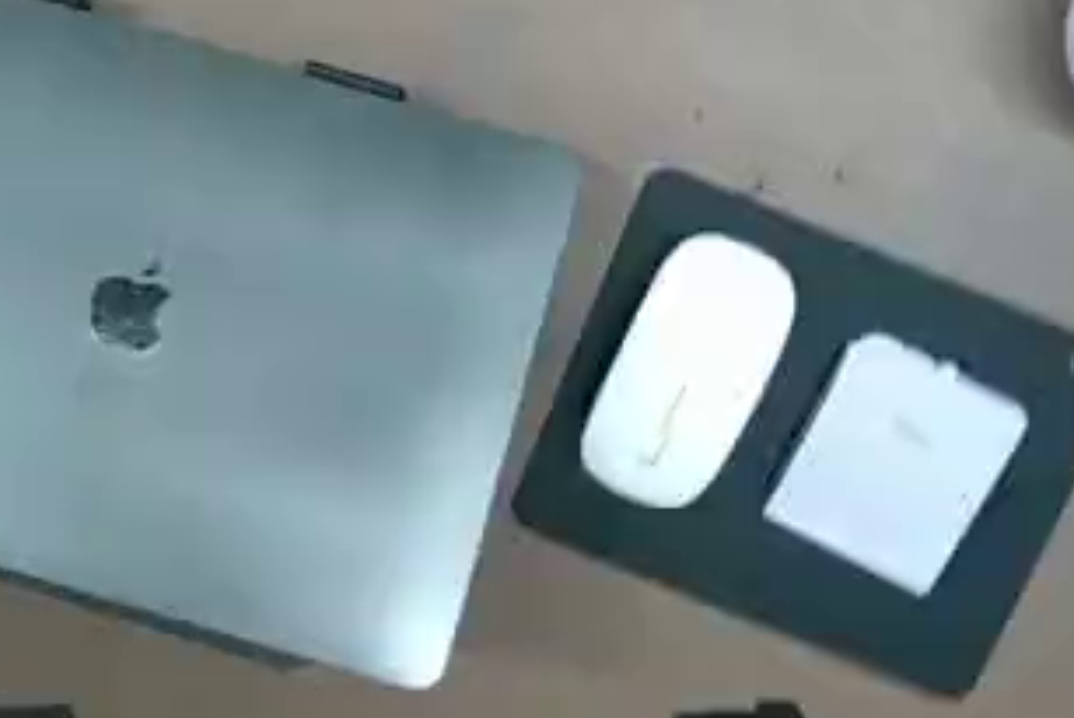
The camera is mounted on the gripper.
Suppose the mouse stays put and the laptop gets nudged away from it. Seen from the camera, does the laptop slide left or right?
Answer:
left
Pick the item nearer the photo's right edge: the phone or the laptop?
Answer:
the phone
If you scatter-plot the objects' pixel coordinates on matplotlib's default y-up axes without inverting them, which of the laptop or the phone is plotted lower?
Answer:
the laptop
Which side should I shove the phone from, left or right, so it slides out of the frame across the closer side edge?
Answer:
left
